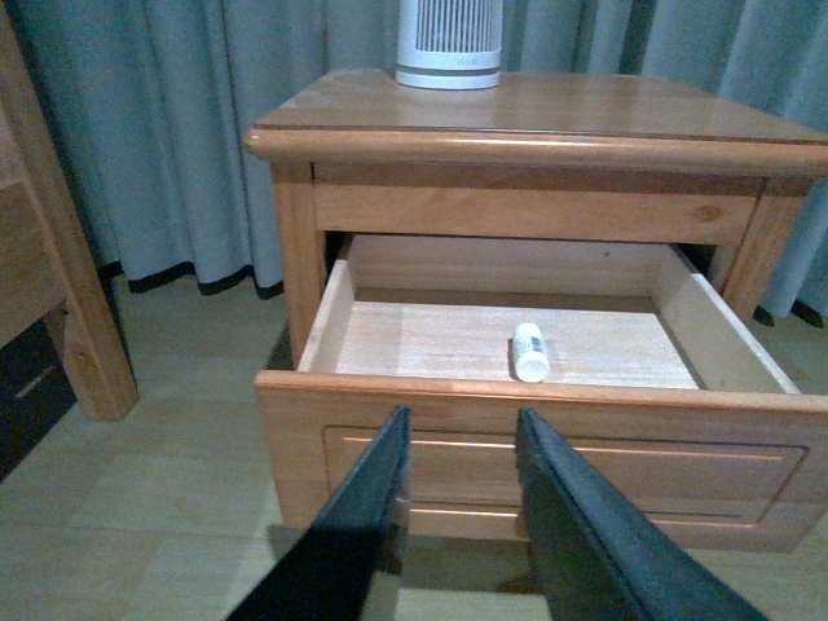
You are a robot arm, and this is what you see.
Figure out whether the drawer at 688,368 lies left or right of the hand.
Confirmed: right.
fingertips—the bottle distance?
It's 14.0 in.
How much more must the gripper move forward for its fingers to be level with the drawer at 688,368?
That'd be 12.0 in.
